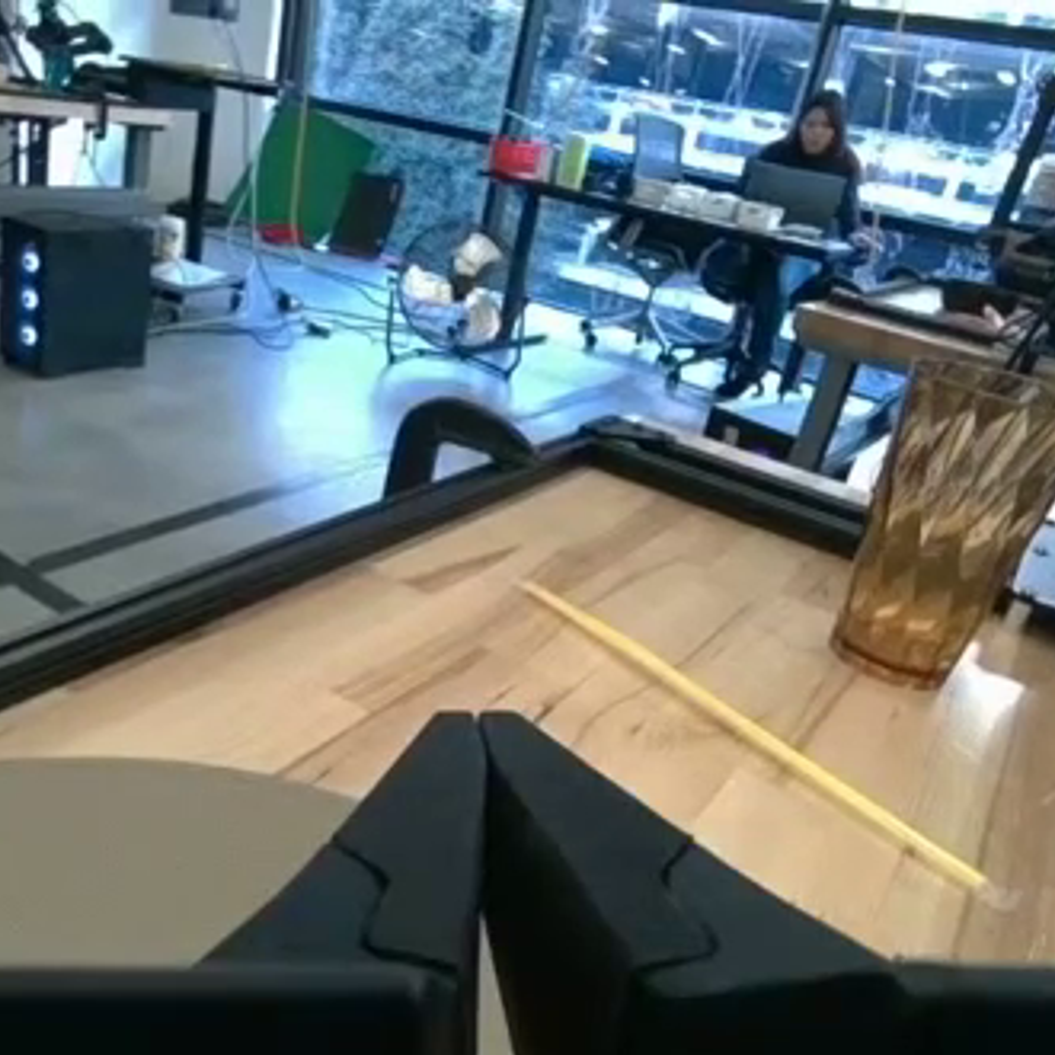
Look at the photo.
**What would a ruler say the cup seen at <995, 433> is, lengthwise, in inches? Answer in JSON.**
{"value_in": 6}

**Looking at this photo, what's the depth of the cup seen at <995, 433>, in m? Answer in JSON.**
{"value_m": 0.48}

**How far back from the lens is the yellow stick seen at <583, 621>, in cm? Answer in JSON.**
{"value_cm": 54}

